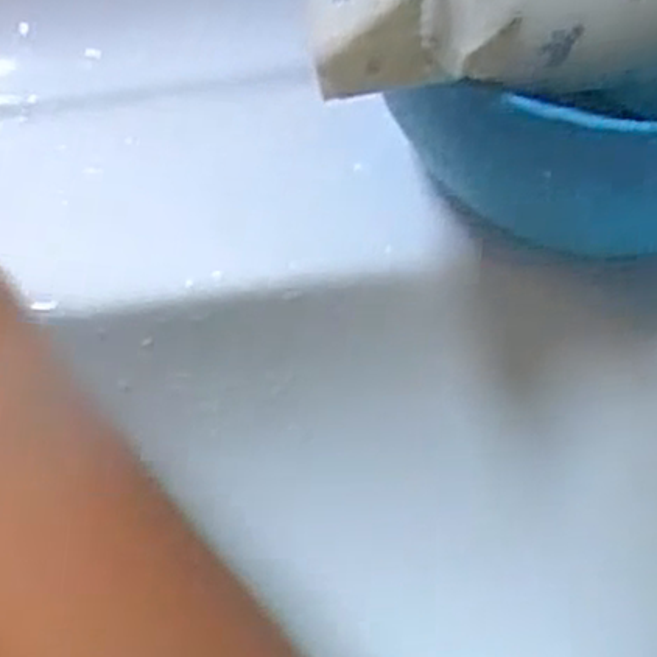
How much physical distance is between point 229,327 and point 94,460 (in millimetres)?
133

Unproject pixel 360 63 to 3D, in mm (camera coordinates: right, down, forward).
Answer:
(7, -57, 257)

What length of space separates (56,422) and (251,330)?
0.450ft

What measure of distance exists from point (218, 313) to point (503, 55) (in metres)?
0.132

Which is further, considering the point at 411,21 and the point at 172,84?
the point at 172,84

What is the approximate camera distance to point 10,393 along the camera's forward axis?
22.3cm

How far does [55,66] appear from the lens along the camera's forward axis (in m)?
0.391

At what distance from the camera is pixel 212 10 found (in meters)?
0.391

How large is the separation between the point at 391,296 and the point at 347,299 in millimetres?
13

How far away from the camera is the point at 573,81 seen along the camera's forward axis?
0.278 meters

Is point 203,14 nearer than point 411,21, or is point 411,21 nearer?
point 411,21

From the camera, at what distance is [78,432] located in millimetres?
228

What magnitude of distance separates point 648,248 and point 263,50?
5.64 inches

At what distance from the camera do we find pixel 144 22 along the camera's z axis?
1.282 ft

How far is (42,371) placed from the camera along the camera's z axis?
228mm

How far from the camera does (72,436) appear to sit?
0.227 meters

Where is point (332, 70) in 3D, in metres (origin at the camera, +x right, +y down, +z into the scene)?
(0.001, -0.056, 0.257)

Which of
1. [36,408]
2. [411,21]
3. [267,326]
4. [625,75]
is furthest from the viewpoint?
[267,326]

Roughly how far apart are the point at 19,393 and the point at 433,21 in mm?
117

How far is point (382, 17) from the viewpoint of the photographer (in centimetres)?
25.2

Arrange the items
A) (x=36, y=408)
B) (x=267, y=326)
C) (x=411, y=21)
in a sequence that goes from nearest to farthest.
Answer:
(x=36, y=408) < (x=411, y=21) < (x=267, y=326)

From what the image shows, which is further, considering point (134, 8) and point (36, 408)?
point (134, 8)

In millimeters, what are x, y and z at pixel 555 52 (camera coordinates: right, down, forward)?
(51, -62, 266)
